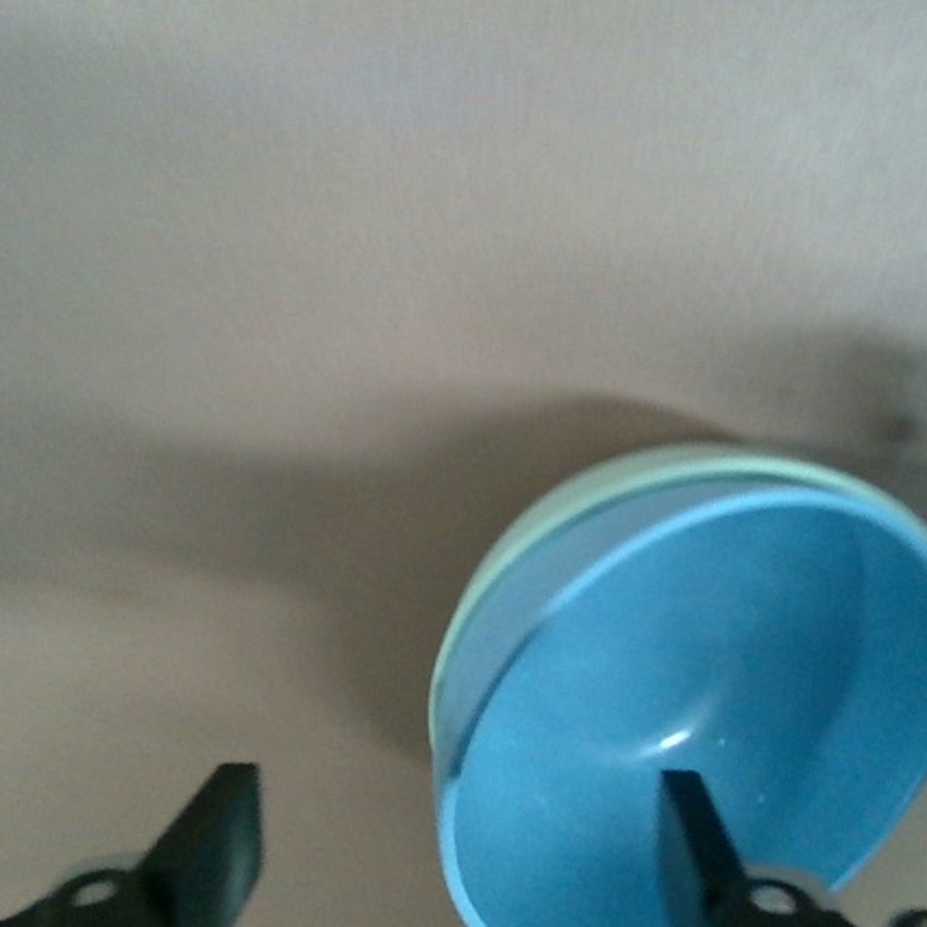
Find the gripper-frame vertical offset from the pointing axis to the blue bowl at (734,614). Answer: up 2.6 centimetres
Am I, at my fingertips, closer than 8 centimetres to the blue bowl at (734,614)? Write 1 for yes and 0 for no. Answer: 0
